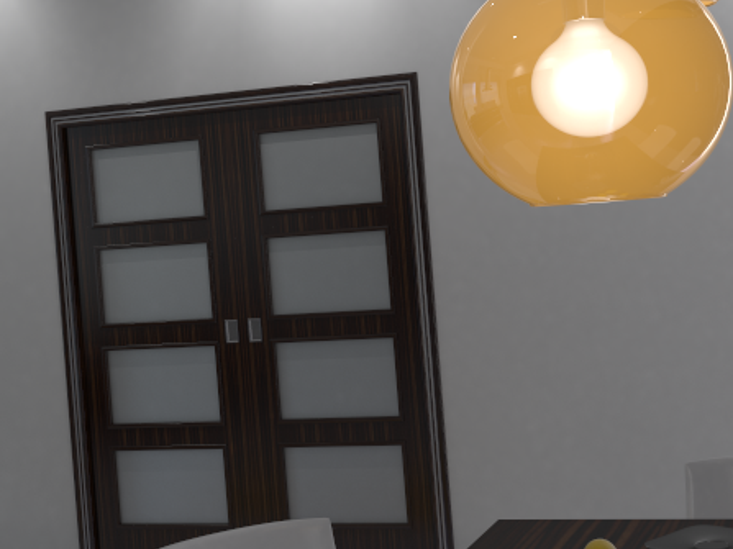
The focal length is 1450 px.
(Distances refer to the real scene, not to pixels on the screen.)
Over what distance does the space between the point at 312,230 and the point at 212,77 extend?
796 millimetres

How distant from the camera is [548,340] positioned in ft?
19.2

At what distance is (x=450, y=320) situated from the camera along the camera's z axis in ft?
19.6

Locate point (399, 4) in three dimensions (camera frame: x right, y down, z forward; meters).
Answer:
(0.14, -1.11, 5.94)

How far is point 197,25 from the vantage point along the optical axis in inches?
246

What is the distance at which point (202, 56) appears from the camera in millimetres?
6261

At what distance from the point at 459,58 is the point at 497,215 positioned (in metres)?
4.10

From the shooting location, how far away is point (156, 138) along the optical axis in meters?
6.39

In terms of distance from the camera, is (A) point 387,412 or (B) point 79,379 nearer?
(A) point 387,412

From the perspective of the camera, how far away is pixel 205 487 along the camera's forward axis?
645cm

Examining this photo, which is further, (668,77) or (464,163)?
(464,163)

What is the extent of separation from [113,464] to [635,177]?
5147mm

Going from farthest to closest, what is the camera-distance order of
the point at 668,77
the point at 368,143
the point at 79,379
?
1. the point at 79,379
2. the point at 368,143
3. the point at 668,77

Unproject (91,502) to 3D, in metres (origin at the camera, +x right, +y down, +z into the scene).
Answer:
(-1.23, 1.02, 6.60)

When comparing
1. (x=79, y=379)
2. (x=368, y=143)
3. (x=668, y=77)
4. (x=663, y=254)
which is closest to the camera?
(x=668, y=77)

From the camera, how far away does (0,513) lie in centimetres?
677

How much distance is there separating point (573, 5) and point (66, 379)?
5.21 metres

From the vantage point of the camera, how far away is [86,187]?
652 cm

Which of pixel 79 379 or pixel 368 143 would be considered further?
pixel 79 379

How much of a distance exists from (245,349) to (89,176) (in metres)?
1.06

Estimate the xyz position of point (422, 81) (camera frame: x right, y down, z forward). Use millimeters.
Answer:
(229, -795, 5935)

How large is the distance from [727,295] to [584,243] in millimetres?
588

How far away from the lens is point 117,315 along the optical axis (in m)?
6.54
